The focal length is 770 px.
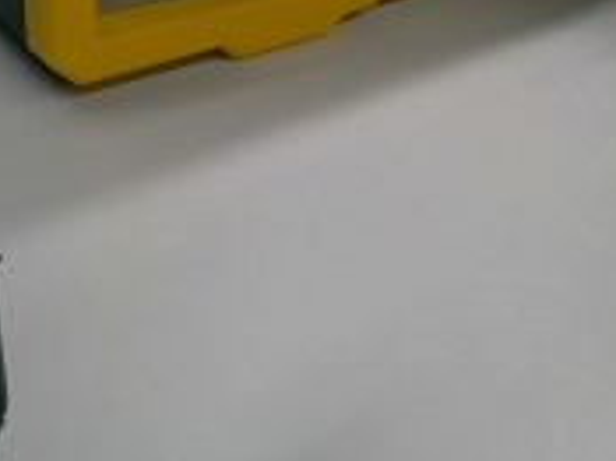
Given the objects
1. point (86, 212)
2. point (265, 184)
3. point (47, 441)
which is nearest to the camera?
point (47, 441)

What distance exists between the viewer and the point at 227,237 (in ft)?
0.73

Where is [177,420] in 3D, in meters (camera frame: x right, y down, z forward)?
(-0.030, 0.043, 0.175)

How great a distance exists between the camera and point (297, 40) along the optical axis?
313 millimetres

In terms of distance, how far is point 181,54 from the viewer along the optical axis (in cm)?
27.3

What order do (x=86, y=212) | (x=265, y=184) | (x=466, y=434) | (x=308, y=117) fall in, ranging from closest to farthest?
(x=466, y=434) < (x=86, y=212) < (x=265, y=184) < (x=308, y=117)

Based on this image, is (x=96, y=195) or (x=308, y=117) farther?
(x=308, y=117)

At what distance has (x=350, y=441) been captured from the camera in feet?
0.59

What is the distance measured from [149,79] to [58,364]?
13.2 centimetres

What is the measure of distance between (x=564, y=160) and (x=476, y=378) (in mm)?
118

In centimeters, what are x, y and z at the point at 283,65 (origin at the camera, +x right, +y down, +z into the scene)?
(-1.0, -6.5, 30.1)

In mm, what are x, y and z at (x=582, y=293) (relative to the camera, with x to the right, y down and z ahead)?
(82, 19, 231)

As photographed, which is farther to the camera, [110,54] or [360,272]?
[110,54]

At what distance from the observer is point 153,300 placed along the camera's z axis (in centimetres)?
20.0

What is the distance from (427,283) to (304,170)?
59 mm

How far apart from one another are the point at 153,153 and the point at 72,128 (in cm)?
2.9

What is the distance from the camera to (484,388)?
0.20 meters

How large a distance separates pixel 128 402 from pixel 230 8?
15.8 cm

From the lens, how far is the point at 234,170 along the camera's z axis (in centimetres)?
24.7

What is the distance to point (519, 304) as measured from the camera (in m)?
0.22

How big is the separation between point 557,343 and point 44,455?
0.448 feet

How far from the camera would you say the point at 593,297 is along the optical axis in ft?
0.75

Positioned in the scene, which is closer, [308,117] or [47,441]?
[47,441]
